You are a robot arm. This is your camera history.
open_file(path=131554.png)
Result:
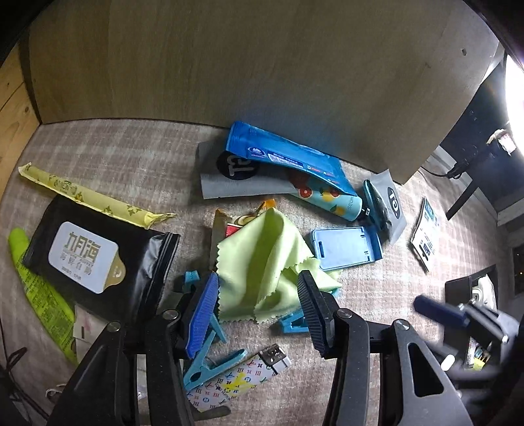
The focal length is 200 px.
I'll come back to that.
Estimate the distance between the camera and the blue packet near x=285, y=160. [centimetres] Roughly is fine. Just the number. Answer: 16
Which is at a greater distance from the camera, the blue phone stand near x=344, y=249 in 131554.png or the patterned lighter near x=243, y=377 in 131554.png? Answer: blue phone stand
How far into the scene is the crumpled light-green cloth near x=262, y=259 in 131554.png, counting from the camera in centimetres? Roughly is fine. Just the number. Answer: 12
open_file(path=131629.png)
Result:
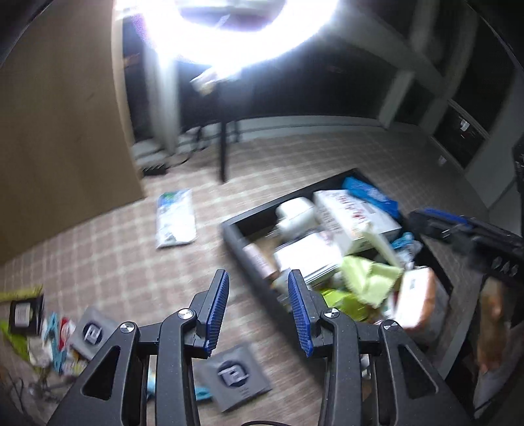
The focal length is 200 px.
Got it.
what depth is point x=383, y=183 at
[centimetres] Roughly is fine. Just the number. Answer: 44
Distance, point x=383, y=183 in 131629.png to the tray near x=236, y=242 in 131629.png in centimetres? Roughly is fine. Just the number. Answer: 43
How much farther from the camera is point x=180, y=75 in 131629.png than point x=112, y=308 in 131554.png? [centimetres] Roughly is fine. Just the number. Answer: 18
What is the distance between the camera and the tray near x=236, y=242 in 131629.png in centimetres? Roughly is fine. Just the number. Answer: 24
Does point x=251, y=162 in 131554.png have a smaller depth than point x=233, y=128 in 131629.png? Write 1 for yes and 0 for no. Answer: 1
